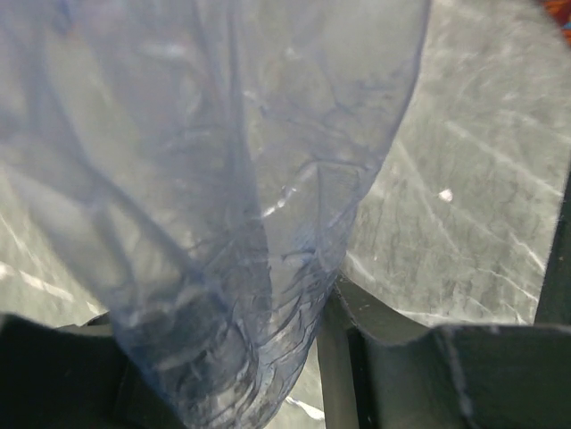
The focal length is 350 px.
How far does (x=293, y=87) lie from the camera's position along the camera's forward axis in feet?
1.362

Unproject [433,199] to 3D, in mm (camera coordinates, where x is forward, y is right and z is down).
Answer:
(254, 109, -12)

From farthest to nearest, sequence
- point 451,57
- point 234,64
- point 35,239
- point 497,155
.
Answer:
point 234,64
point 35,239
point 451,57
point 497,155

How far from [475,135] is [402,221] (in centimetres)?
8.5

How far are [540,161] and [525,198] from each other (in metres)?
0.030

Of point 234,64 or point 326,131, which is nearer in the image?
point 326,131

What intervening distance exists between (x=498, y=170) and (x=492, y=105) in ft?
0.169

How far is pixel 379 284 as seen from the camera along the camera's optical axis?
0.814ft

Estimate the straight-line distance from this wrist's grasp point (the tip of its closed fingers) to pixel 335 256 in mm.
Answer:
121

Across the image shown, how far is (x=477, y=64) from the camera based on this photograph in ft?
0.890

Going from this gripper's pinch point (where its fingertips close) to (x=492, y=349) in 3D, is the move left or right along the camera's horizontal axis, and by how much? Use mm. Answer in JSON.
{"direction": "right", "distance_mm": 25}

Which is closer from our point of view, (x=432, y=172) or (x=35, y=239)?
(x=432, y=172)

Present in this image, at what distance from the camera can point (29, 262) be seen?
311 millimetres

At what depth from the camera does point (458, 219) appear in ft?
0.813

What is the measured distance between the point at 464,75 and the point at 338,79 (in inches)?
6.37

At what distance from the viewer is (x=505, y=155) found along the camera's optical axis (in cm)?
25.2

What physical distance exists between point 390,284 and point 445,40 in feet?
0.662

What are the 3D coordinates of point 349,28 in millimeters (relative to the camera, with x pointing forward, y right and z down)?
(411, 77, -223)

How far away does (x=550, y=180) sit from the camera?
0.793 ft

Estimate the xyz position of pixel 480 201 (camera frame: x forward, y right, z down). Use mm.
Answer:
(248, 140, -11)

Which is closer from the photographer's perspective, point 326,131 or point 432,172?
point 432,172

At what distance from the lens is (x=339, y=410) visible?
7.3 cm

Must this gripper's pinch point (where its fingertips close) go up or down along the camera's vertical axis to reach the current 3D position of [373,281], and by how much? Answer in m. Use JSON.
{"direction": "down", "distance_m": 0.029}

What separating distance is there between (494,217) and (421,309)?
0.272 feet

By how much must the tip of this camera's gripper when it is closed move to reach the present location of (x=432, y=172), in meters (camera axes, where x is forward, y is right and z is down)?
(0.110, 0.116, -0.050)

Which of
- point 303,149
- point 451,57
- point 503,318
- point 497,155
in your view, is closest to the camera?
point 503,318

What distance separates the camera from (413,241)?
0.821 ft
